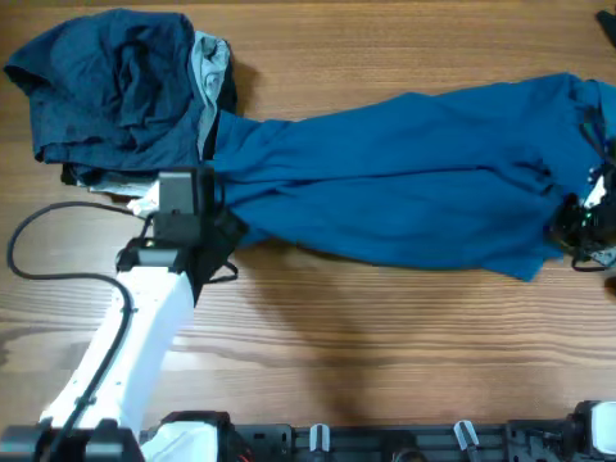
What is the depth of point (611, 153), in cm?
71.7
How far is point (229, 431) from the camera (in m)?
0.70
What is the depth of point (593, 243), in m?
0.75
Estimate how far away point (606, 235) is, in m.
0.72
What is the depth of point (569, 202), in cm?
79.3
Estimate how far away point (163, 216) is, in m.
0.63
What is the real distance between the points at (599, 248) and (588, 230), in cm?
3.2
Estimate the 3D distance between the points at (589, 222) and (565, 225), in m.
0.04
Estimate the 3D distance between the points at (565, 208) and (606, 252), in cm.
8.1
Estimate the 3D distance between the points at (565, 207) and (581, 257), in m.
0.07
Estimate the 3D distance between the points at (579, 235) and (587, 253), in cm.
3.2
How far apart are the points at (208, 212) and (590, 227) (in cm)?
46.8
